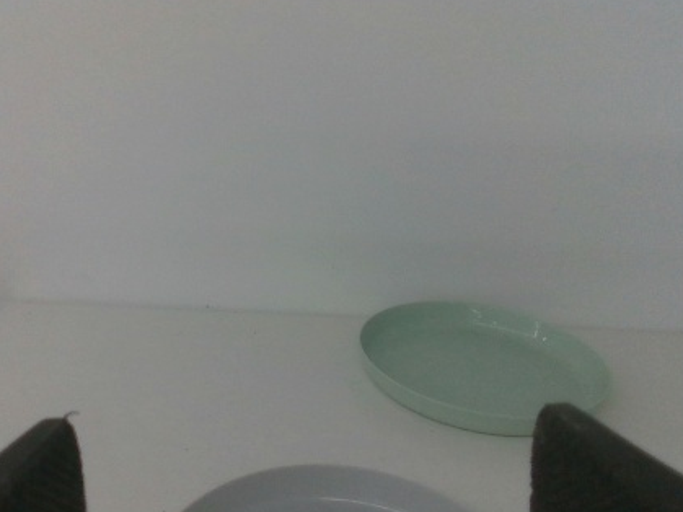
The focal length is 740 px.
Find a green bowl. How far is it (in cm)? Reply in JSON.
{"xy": [470, 362], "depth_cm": 58.3}
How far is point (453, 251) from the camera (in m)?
0.647
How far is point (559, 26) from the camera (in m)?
0.576
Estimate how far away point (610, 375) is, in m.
0.576
